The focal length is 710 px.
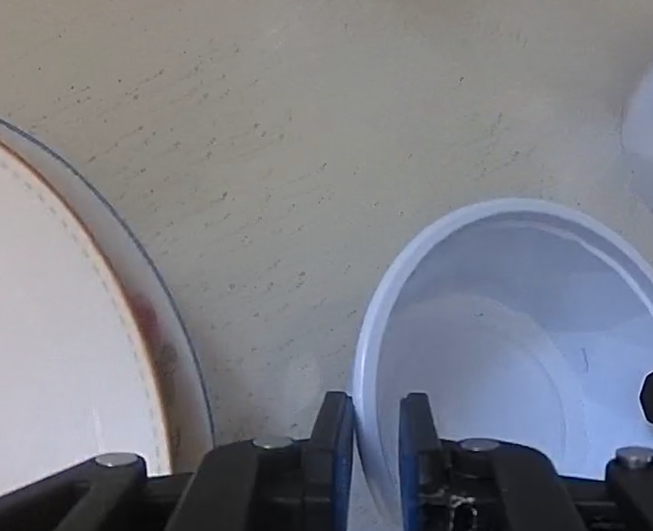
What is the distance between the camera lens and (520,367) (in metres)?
0.217

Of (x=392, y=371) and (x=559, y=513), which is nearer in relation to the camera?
(x=559, y=513)

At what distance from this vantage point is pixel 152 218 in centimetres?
22.3

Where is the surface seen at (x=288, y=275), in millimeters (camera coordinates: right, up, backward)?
(-12, -3, -232)

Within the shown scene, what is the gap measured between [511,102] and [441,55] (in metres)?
0.035

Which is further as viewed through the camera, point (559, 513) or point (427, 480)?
point (427, 480)

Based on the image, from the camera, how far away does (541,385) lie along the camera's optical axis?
21.7 cm

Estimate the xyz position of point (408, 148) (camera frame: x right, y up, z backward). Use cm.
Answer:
(3.0, 4.3, -25.8)

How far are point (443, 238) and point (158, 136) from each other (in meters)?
0.104

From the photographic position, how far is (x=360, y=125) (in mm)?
254

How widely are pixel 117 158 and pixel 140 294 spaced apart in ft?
0.216

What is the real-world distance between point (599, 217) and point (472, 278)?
0.097 m

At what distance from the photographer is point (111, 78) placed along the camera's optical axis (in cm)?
23.1

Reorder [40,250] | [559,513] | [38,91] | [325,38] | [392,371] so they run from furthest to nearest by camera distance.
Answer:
1. [325,38]
2. [38,91]
3. [392,371]
4. [40,250]
5. [559,513]

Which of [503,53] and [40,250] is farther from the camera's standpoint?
[503,53]

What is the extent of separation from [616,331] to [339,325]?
0.292 feet

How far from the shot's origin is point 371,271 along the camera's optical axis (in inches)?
9.48

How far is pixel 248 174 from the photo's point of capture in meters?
0.237

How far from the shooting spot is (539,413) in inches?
8.44

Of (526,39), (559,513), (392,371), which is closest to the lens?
(559,513)

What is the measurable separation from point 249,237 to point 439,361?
7.3 cm

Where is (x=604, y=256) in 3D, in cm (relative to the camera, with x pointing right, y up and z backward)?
(8.3, 0.2, -20.1)

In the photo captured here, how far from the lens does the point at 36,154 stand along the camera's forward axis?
6.98 inches
